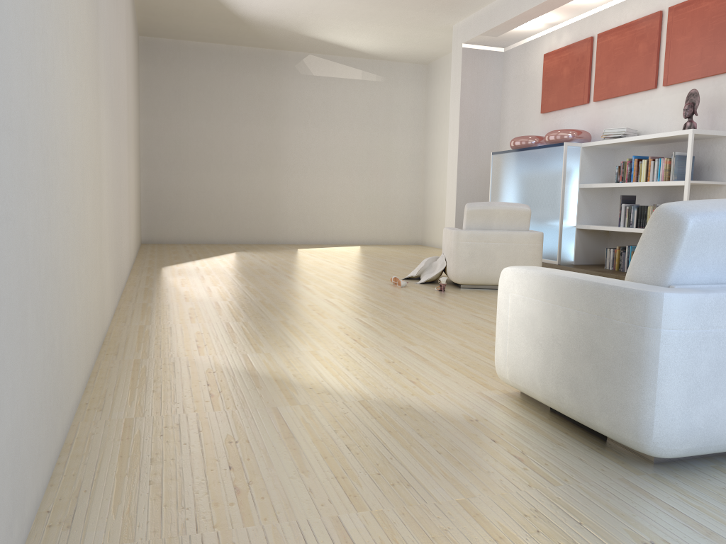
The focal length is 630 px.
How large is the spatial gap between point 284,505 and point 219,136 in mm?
10480

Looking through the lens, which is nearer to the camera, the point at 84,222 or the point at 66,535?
the point at 66,535

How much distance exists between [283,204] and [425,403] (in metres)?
9.66

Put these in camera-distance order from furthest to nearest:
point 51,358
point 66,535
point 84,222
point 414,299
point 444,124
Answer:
1. point 444,124
2. point 414,299
3. point 84,222
4. point 51,358
5. point 66,535

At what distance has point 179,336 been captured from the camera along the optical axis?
146 inches

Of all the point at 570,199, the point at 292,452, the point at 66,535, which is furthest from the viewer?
the point at 570,199

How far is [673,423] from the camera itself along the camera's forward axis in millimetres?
1888

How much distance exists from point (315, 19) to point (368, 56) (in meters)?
2.46

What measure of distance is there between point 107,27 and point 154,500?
11.0 feet

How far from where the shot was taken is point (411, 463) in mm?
1971

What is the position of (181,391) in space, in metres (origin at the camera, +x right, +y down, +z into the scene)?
(-0.77, 0.50, 2.65)

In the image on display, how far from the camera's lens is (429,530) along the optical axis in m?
1.57

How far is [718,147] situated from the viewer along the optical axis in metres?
5.97

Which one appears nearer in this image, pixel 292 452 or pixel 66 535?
pixel 66 535

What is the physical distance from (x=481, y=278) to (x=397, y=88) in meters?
7.25

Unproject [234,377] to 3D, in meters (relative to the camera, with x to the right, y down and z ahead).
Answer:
(-0.59, 0.48, 2.87)

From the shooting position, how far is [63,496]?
66.7 inches

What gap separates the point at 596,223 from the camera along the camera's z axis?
7363 mm

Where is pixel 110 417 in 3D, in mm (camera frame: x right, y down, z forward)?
(-928, 536, 2315)

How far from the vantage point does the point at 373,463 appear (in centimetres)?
196

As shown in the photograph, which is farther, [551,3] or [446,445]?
[551,3]

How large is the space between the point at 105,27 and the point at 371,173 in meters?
8.70

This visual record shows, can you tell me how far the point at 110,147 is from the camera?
416cm
